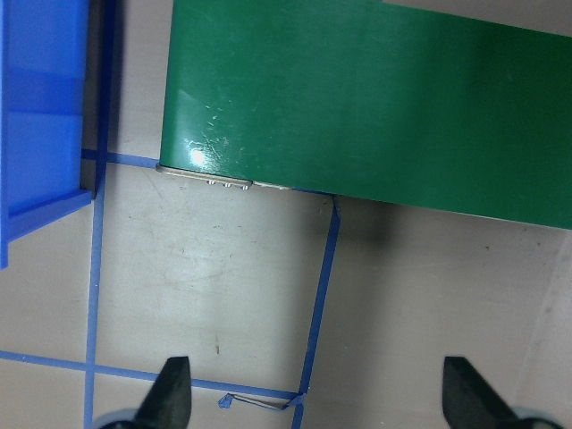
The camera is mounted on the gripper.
> up or down, tool frame, gripper line to the blue plastic bin located at (45,31), how far
(in millimeters) Roughly is fine. Don't use digits.
One hundred eighty millimetres up
> How far is the blue plastic bin located at (45,31) displaced sideways from the gripper fingers in millimeters? Roughly is fine. Don't use digits.
One hundred ninety-seven millimetres to the left
> how far do the fingers have to go forward to get to the blue plastic bin located at (45,31)
(in millimeters) Roughly is fine. Don't use digits.
One hundred seventy-one millimetres
